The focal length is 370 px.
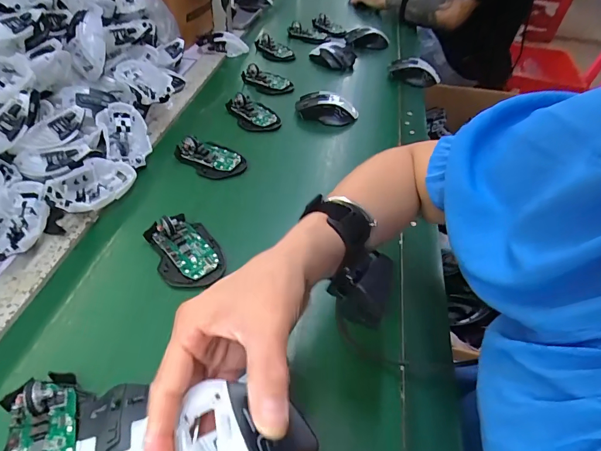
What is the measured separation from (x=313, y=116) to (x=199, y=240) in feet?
1.063

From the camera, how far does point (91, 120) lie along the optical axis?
1.912 feet

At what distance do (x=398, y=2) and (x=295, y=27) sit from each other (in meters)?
0.327

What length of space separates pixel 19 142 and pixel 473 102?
46.49 inches

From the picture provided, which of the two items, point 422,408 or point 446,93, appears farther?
point 446,93

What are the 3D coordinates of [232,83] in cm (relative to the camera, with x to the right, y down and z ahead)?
(-13.8, -28.9, 75.4)

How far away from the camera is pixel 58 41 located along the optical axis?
585 millimetres

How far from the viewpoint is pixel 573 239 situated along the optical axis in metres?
0.201

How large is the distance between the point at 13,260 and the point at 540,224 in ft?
1.726

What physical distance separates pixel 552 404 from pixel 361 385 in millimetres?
192

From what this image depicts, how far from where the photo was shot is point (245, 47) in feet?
2.813

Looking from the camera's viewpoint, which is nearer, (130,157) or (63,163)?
(63,163)

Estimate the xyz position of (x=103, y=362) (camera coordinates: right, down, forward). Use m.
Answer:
(-0.207, 0.144, 0.389)

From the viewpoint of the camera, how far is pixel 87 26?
593 mm

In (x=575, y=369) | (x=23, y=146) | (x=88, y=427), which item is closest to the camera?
(x=575, y=369)

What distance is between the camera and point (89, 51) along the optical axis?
596 millimetres

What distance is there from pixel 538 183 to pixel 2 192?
57.8 cm

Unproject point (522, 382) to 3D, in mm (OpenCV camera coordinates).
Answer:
(137, 97, 228)

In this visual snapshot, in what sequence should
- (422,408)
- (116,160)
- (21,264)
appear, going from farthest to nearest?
(116,160), (21,264), (422,408)

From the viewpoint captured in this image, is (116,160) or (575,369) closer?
(575,369)

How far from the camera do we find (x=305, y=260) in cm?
24.0

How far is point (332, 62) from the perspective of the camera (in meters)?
0.840

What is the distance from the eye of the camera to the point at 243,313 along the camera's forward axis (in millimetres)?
208
